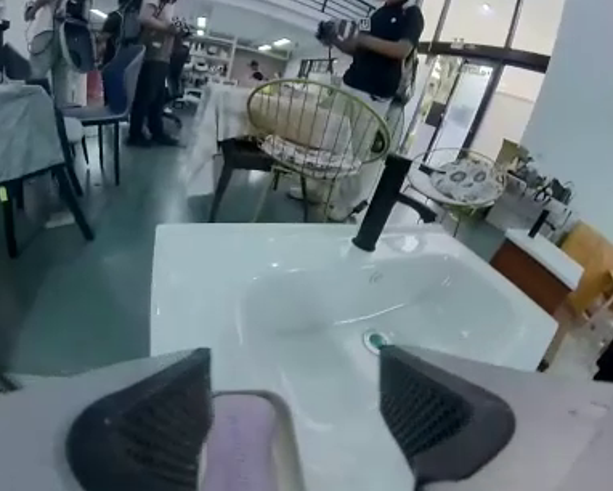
The white sink at [307, 294] or pixel [448, 55], farther from camera? -> Pixel [448, 55]
Find the depth of pixel [373, 93]. (Unit: cm) -> About 110.3 centimetres
Give me the depth of pixel [202, 74]. (Unit: cm) -> About 419.0 centimetres
Pixel [512, 151] is less than 400 centimetres from camera, true? (Y/N) -> Y
What's the range from the camera to pixel [438, 260], in cm? -> About 50.9 centimetres
If I'm looking through this camera, how far away is pixel [100, 185], in cm? -> About 111.3 centimetres
